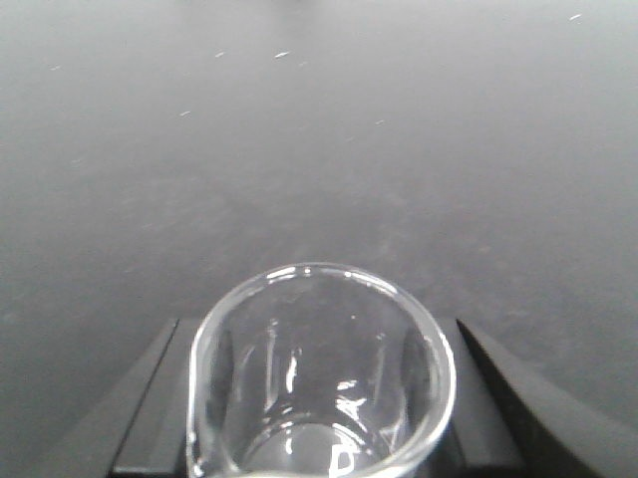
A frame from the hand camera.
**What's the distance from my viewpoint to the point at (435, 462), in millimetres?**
Looks like 82 millimetres.

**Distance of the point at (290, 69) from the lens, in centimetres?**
Close to 35.8 centimetres.

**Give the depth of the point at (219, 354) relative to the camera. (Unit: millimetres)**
About 103 millimetres from the camera.

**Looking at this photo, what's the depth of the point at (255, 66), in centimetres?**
Close to 35.9 centimetres.

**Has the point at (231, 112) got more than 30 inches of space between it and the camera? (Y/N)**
N

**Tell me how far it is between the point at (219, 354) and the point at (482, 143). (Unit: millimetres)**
231 millimetres or so.

